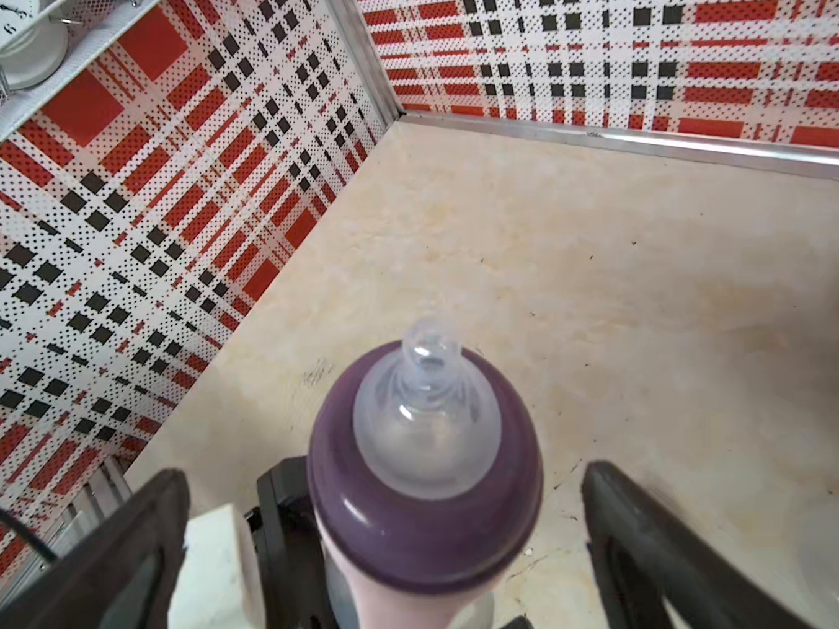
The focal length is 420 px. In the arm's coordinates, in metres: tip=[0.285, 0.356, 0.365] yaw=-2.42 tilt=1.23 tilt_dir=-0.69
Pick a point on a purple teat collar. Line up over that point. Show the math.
Purple teat collar: pixel (426, 516)
Spot straight below the gripper: (556, 620)
Gap right in the picture ≈ 0.009 m (as if seen from straight overhead; perspective puts the point's pixel left of the landing spot)
Gap up in the picture ≈ -0.002 m
Picture right, in the arm's axes = (cos(yaw), sin(yaw)) = (cos(-2.42), sin(-2.42)) = (-0.751, -0.661)
Picture up, in the arm's axes = (-sin(yaw), cos(yaw)) = (0.661, -0.751)
Move = gap right * picture right + gap up * picture up = 0.009 * (-0.751, -0.661) + (-0.002) * (0.661, -0.751) = (-0.008, -0.004) m
New position = tip + move = (0.285, 0.356) + (-0.008, -0.004) = (0.277, 0.352) m
Length of the move = sqrt((-0.008)^2 + (-0.004)^2) = 0.009 m
Lined up to begin with (within 0.02 m)? 0.009 < 0.02, so yes
